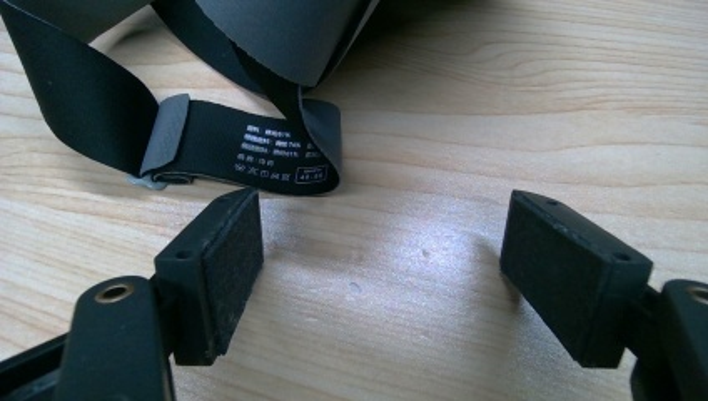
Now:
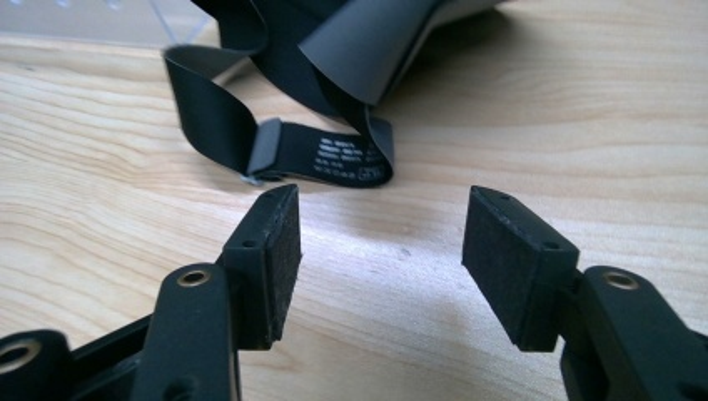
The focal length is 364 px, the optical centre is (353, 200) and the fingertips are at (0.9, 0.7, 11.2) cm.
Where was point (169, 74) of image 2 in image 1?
[6, 21]
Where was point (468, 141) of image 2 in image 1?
[435, 133]
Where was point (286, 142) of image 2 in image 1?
[196, 130]
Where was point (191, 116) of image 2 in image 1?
[47, 87]
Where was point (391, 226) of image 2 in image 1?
[336, 249]
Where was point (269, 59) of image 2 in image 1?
[176, 11]
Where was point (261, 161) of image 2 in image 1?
[159, 156]
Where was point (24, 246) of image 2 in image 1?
out of view
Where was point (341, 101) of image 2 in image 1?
[267, 78]
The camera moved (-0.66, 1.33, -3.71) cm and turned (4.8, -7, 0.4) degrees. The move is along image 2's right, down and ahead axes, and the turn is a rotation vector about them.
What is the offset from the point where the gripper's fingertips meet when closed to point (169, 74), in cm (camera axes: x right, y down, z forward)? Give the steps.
In image 1: (6, 21)
Lens distortion: small
Without the rotation = (6, 21) rotated by (-4.8, 7, -0.4) degrees = (91, 74)
Disparity in x = 91 - 169 = -78 px
Pixels from centre = 91 - 353 = -262 px
Depth = (focal length * move right - pixels from centre * move ahead) / disparity = (364 * (-0.66) - (-262) * (-3.71)) / (-78) = (-240.24 - 972.02) / (-78) = -1212.26 / (-78) = 15.5 cm
Right of the camera = (x - centre x) * depth / focal length = (169 - 353) * 15.5 / 364 = -7.8 cm
Down from the camera = (y - centre y) * depth / focal length = (74 - 200) * 15.5 / 364 = -5.4 cm
From the fingertips = (right, down, depth) - fingertips = (-7.8, -5.4, 15.5) - (0.9, 0.7, 11.2) = (-8.7, -6.1, 4.3) cm
Between the fingers? no
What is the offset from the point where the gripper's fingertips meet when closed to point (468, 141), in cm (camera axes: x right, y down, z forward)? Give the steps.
In image 1: (435, 133)
Lens distortion: small
Without the rotation = (435, 133) rotated by (-4.8, 7, -0.4) degrees = (482, 162)
Disparity in y = 162 - 141 = 21 px
Pixels from centre = 162 - 200 = -38 px
Depth = (focal length * move down - pixels from centre * move ahead) / disparity = (364 * 1.33 - (-38) * (-3.71)) / 21 = (484.12 - 140.98) / 21 = 343.14 / 21 = 16.3 cm
Right of the camera = (x - centre x) * depth / focal length = (468 - 353) * 16.3 / 364 = 5.1 cm
Down from the camera = (y - centre y) * depth / focal length = (141 - 200) * 16.3 / 364 = -2.6 cm
From the fingertips = (right, down, depth) - fingertips = (5.1, -2.6, 16.3) - (0.9, 0.7, 11.2) = (4.2, -3.3, 5.1) cm
Between the fingers? no
